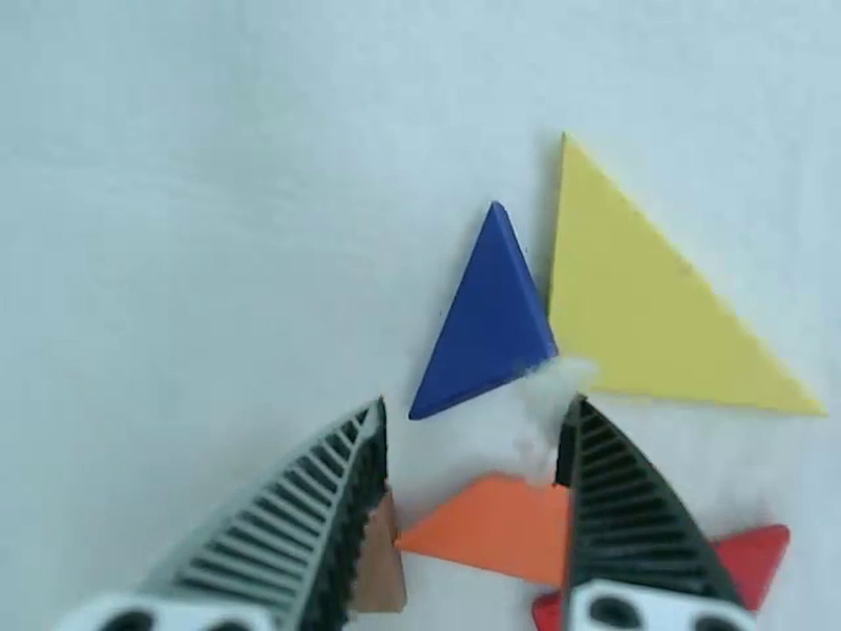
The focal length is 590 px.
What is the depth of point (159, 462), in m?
0.20
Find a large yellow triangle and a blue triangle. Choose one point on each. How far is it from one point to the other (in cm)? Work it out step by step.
Large yellow triangle: at (644, 309), depth ≈ 16.0 cm
Blue triangle: at (485, 322), depth ≈ 17.1 cm
Gap in the image plane ≈ 4.2 cm
Depth gap = 17.1 − 16.0 = 1.1 cm
Distance = √(gap in the image plane² + depth gap²) = √(4.2² + 1.1²) = 4.3 cm
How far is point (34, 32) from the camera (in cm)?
22.6
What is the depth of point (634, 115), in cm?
16.8
